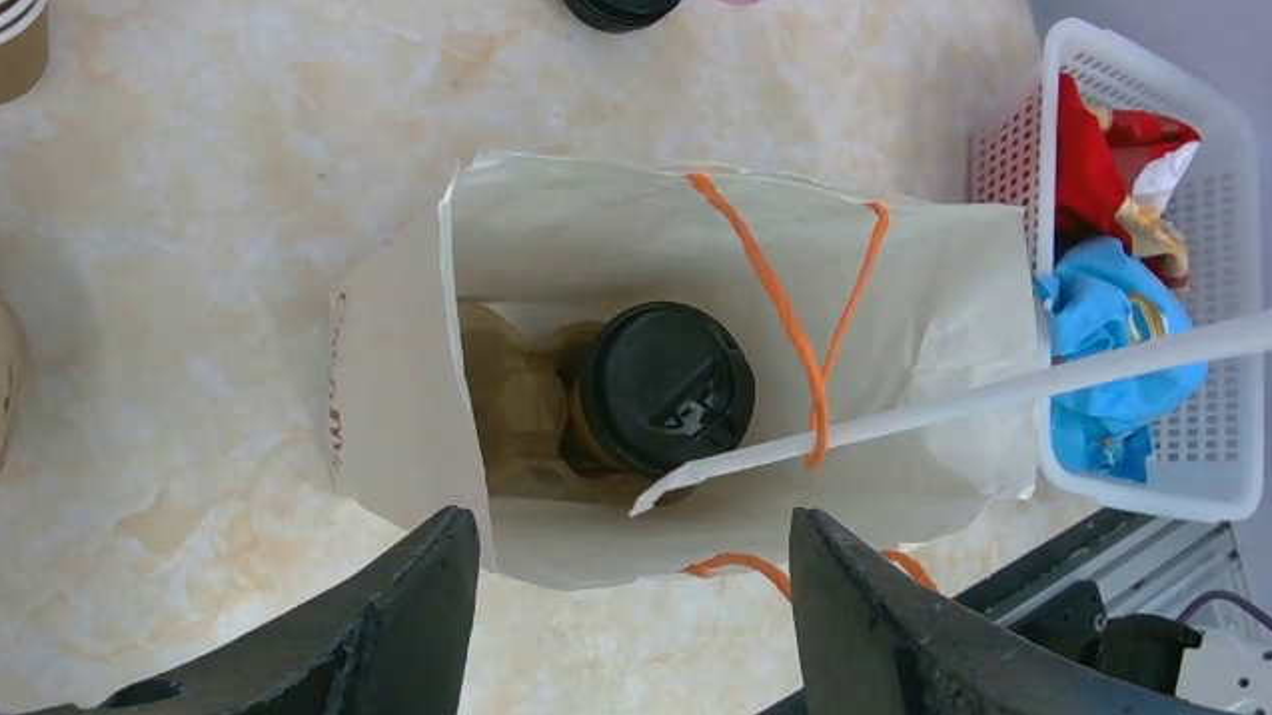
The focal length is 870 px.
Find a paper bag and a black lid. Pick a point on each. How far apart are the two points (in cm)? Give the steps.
Paper bag: at (590, 238), depth ≈ 36.5 cm
Black lid: at (667, 374), depth ≈ 41.7 cm
Offset in the image plane ≈ 6.5 cm
Depth offset = 41.7 − 36.5 = 5.2 cm
Total distance = √(offset in the image plane² + depth offset²) = √(6.5² + 5.2²) = 8.3 cm
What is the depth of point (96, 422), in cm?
41.6
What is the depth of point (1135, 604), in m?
0.757
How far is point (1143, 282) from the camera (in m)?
0.577
